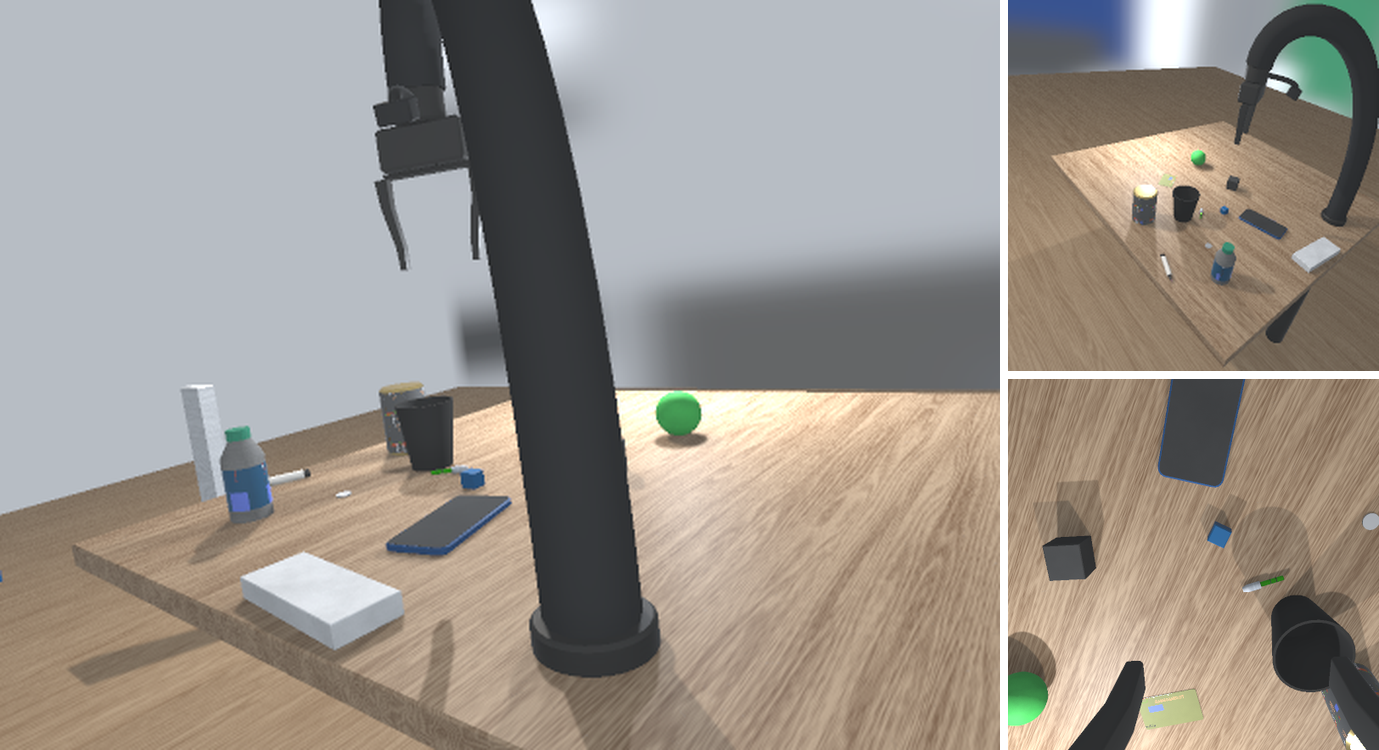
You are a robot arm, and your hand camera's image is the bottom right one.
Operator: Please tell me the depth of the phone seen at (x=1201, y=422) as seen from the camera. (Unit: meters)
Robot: Looks like 0.399 meters.
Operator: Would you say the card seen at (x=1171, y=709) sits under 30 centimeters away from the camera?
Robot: nope
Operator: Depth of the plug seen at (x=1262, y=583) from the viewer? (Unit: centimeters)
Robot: Depth: 45.2 centimeters.
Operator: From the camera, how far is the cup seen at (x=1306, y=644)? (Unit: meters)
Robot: That's 0.458 meters.
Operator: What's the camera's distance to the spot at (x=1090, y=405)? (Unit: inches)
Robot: It's roughly 16.1 inches from the lens.
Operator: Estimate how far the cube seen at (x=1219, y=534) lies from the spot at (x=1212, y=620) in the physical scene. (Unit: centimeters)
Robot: Roughly 12.2 centimeters.
